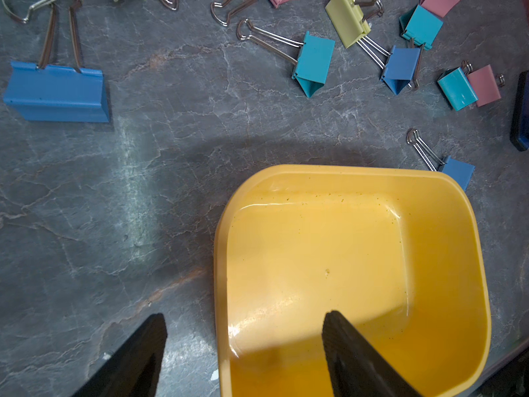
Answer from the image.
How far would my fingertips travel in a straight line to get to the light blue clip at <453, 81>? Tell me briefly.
The distance separating the light blue clip at <453, 81> from the fingertips is 40.4 centimeters.
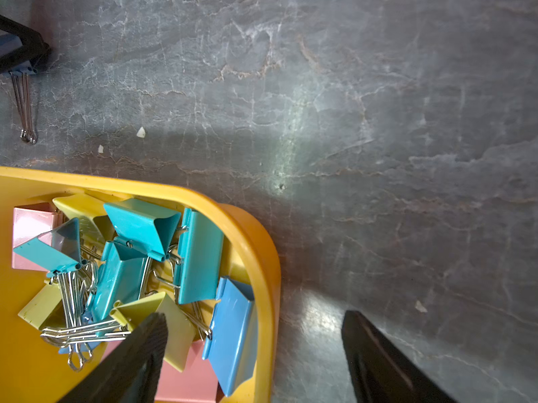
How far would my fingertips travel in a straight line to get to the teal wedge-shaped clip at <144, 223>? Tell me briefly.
The distance separating the teal wedge-shaped clip at <144, 223> from the fingertips is 9.3 centimeters.
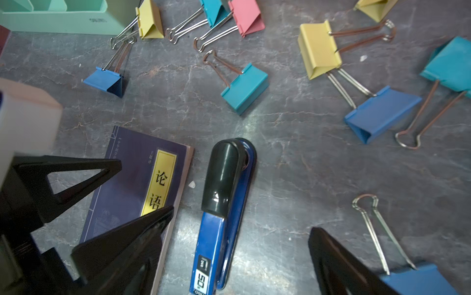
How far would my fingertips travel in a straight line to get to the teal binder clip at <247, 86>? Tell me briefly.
The distance separating the teal binder clip at <247, 86> from the fingertips is 15.2 centimeters.
